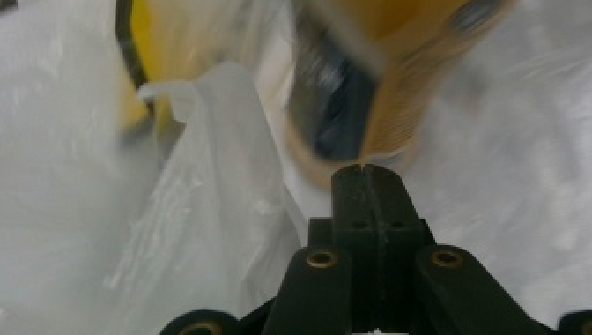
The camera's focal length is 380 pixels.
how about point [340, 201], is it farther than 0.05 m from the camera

Yep.

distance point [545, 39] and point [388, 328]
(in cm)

About 19.7 cm.

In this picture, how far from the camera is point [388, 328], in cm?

About 7.8 cm.

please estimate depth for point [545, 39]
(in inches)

About 7.8 in.

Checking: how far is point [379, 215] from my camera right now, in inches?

About 3.2 in.

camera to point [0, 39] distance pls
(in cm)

About 19.4 cm.

